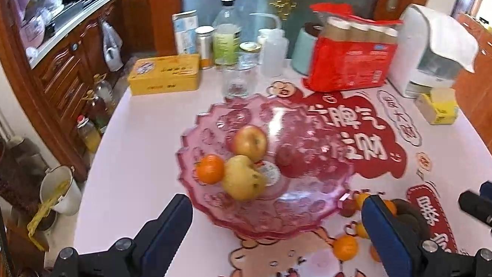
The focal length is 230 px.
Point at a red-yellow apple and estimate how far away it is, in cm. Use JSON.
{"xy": [249, 142], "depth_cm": 36.7}
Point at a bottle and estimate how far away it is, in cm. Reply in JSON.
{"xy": [227, 25], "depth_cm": 51.1}
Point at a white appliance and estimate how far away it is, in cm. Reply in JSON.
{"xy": [435, 47], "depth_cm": 46.6}
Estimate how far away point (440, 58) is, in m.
0.538
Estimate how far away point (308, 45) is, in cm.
56.7
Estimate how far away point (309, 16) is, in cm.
61.7
